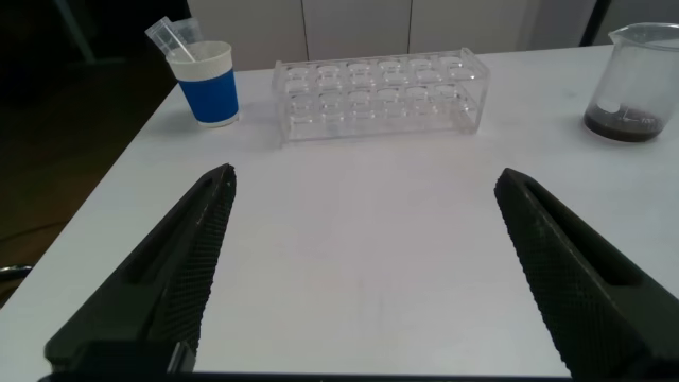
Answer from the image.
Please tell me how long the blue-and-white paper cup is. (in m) 0.105
